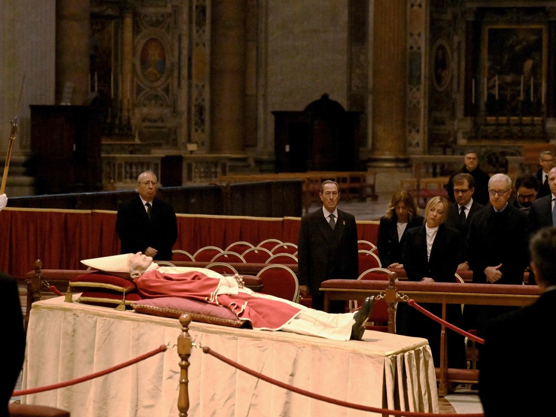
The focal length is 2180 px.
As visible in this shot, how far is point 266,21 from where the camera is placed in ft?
187

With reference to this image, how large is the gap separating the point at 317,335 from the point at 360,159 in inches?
1727

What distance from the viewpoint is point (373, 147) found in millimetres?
53819

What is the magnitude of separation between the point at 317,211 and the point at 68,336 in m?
5.13

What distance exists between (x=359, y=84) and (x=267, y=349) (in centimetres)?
4612

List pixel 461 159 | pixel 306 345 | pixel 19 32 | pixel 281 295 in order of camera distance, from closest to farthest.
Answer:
pixel 306 345, pixel 281 295, pixel 19 32, pixel 461 159

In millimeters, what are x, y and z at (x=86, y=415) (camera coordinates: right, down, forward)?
(-1060, 1144, 12024)

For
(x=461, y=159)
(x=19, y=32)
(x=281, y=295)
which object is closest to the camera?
(x=281, y=295)

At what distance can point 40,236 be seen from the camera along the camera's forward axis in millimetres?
25824

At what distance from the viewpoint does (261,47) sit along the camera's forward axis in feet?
188

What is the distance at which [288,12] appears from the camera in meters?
56.1

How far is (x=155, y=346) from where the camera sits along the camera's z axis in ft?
38.1

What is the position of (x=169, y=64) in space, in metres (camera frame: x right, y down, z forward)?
(-2.87, -3.83, 57.85)

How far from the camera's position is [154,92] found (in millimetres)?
58280

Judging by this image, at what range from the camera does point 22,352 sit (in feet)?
25.6

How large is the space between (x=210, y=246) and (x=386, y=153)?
2747 cm

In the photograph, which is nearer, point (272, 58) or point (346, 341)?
point (346, 341)

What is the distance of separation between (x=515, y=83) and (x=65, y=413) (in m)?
51.2

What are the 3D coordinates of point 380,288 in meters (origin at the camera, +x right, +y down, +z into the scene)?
(0.68, 0.53, 14.44)

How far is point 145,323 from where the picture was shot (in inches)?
457

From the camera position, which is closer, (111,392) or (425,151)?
(111,392)

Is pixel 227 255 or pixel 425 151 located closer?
pixel 227 255

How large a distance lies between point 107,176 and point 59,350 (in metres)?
38.7
